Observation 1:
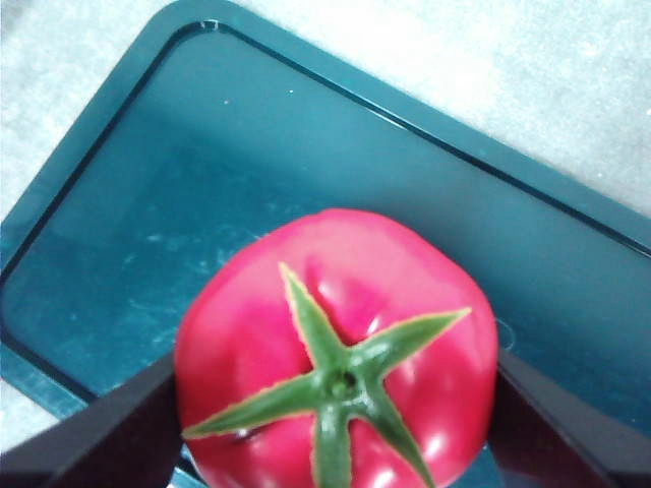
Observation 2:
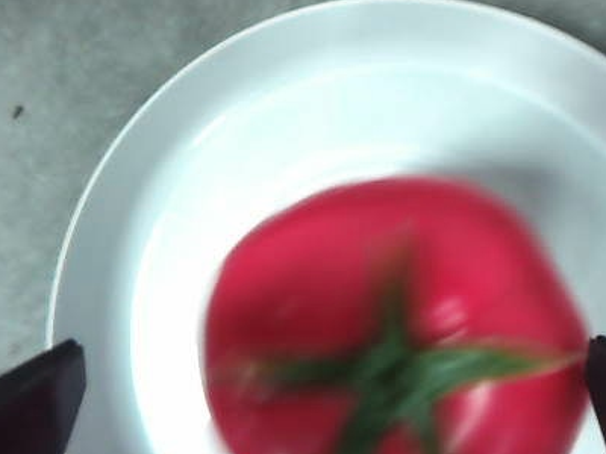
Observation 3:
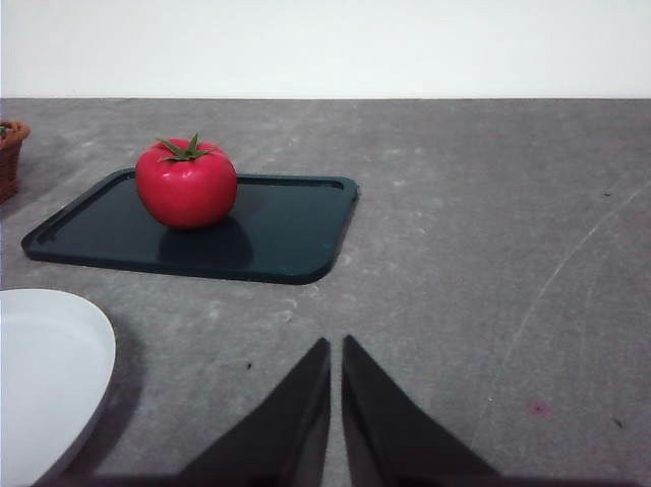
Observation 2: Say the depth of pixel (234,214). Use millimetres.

Approximately 200 mm.

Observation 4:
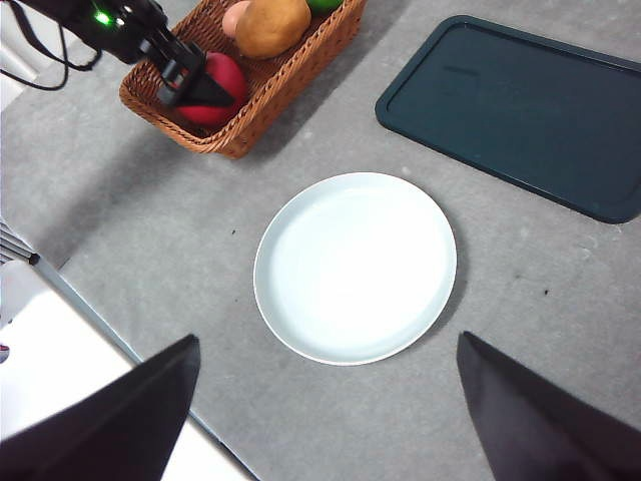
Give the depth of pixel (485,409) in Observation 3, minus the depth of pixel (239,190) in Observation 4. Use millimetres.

-257 mm.

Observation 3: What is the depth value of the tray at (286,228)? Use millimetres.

Approximately 391 mm.

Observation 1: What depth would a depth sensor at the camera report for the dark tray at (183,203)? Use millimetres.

Approximately 165 mm.

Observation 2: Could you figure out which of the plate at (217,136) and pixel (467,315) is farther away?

The plate at (217,136).

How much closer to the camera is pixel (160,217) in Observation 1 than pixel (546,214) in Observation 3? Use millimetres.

228 mm.

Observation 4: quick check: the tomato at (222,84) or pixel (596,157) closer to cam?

Pixel (596,157).

